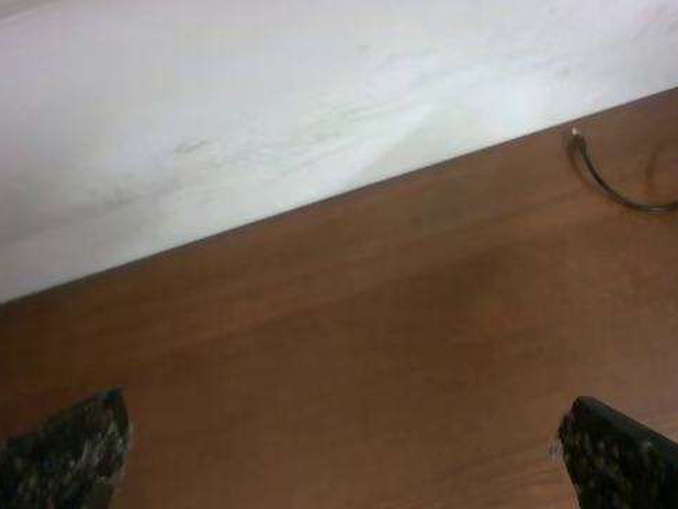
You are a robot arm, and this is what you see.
Question: Give me the range from the camera to the spot at pixel (x=384, y=225). Measure in centimetres. Round it. Spell it out.
Answer: Sixty-three centimetres

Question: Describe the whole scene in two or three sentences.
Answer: A mostly bare brown wooden surface meets a scuffed white surface that runs across the top of the view. A thin dark cable end lies on the wood at the right. Two dark, speckled gripper fingers poke in at the lower left and lower right corners.

Question: If you measured straight from the spot at pixel (x=96, y=236) to the spot at pixel (x=236, y=122) with a ruler, what would you get? Measure in centimetres. Round it. Spell it out.
Answer: Twenty-seven centimetres

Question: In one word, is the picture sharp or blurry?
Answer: Blurry

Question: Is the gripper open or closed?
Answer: Open

Question: Give me the direct distance from the spot at pixel (x=384, y=225) to the tabletop at (x=367, y=325). Measure in centimetres. Round it. Spell it out.
Answer: Fourteen centimetres

Question: Say which is more distant from the camera: the spot at pixel (x=466, y=246) or the spot at pixel (x=475, y=457).
Answer: The spot at pixel (x=466, y=246)

